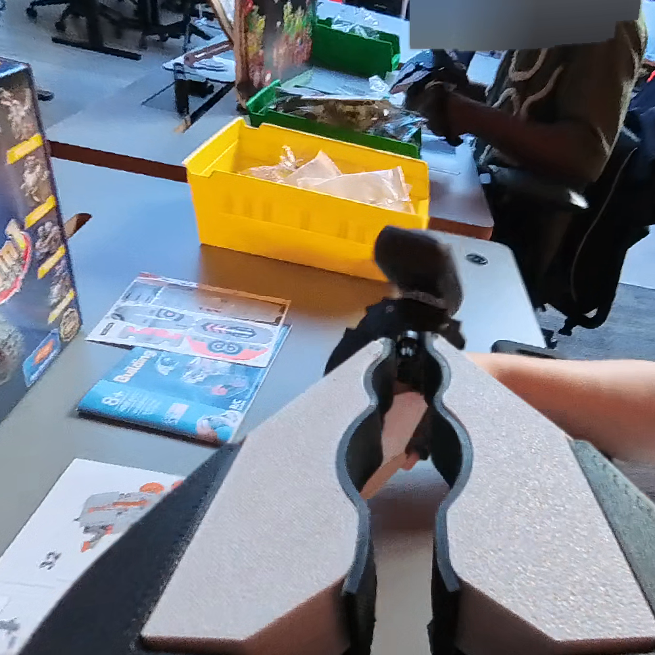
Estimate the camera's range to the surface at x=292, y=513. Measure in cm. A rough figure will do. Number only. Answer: 8
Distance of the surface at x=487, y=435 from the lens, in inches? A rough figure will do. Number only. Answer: 4
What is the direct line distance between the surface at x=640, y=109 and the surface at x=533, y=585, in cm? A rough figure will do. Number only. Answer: 166
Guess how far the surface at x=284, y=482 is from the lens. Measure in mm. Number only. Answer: 87
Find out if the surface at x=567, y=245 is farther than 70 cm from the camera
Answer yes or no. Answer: Yes.
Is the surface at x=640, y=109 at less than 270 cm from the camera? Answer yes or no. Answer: Yes.
